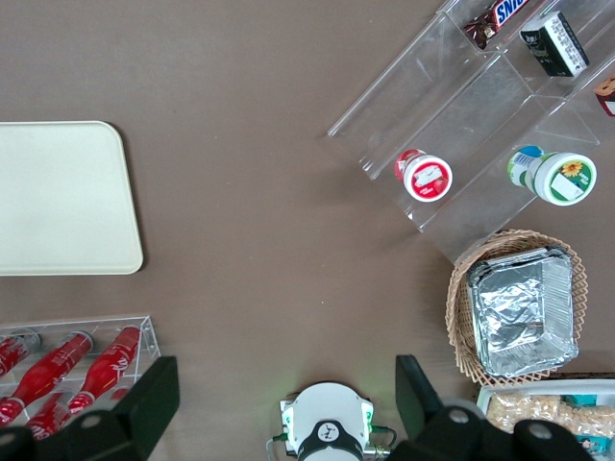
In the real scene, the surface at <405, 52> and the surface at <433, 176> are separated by 8.9 inches, point to point.
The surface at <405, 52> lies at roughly 21.6 inches from the camera.
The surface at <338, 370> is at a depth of 28.9 inches.
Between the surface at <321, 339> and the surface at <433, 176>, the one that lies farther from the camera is the surface at <321, 339>.
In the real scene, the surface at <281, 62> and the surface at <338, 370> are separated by 21.8 inches, point to point.
